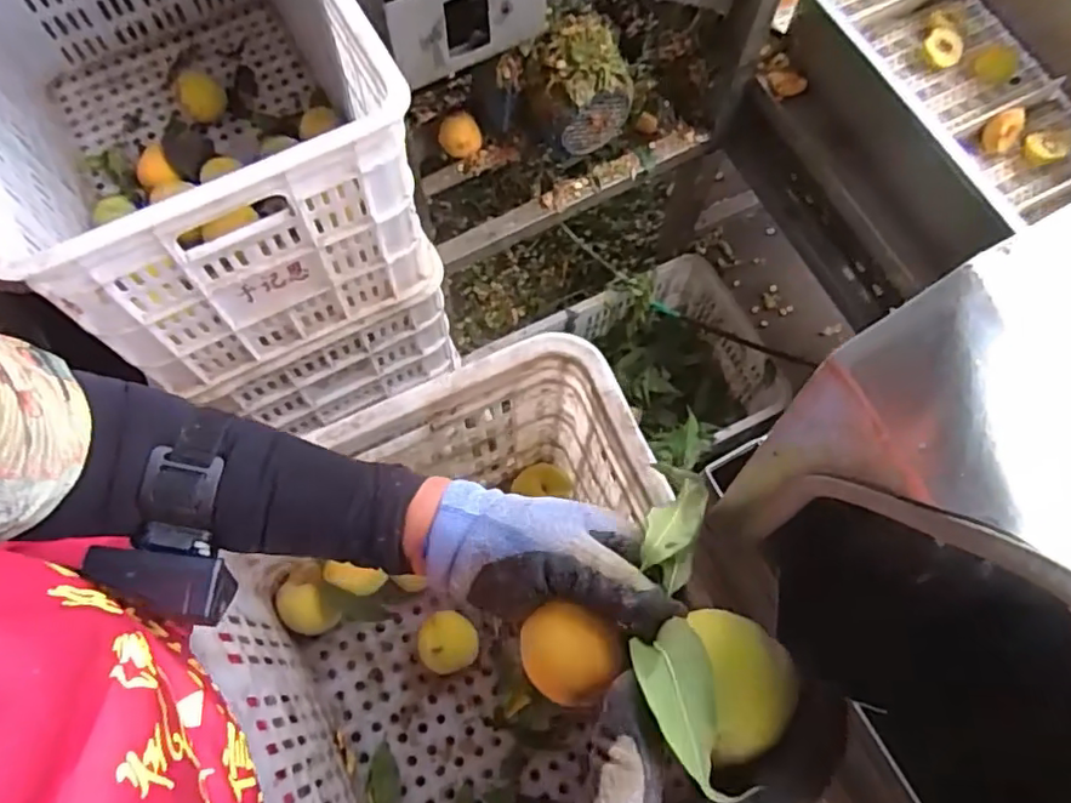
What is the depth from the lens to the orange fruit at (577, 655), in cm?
34.3
